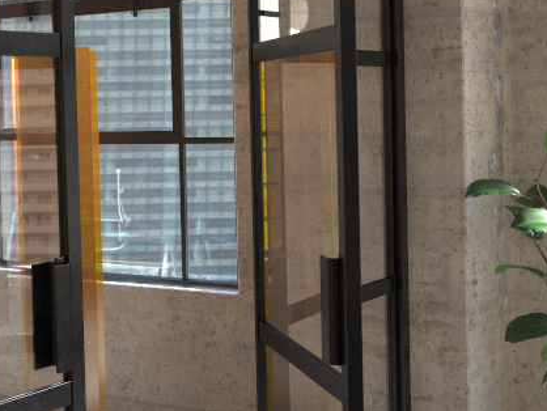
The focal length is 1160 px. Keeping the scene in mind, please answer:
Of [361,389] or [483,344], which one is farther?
[483,344]

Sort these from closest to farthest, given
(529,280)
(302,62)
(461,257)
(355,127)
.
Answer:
(355,127)
(302,62)
(461,257)
(529,280)

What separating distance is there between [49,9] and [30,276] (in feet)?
1.87

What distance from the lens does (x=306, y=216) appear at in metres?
2.74

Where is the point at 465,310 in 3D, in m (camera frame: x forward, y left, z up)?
(3.92, -0.63, -0.35)

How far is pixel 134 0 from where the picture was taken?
5.08 metres

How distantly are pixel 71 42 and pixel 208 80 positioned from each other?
2.48 meters

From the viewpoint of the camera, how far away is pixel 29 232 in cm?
240

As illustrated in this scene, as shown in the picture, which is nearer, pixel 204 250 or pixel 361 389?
pixel 361 389

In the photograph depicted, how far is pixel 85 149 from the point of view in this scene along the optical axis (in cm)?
424

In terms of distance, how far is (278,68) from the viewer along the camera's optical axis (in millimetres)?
2929

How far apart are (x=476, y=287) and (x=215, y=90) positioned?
1533 millimetres

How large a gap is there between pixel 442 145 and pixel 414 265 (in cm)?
42

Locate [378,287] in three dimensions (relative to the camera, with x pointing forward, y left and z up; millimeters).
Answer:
(3865, -342, -266)

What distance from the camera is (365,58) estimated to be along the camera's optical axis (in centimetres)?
375

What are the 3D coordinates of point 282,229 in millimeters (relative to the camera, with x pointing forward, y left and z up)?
(2962, -20, -61)

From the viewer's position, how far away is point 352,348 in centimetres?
246

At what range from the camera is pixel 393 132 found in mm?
3929

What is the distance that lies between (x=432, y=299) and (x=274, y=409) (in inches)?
40.5

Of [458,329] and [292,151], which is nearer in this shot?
[292,151]

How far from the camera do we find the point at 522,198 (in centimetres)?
368

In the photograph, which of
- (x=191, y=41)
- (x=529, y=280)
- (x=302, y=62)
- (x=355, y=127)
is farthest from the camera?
(x=191, y=41)

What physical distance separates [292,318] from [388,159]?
1.16 metres
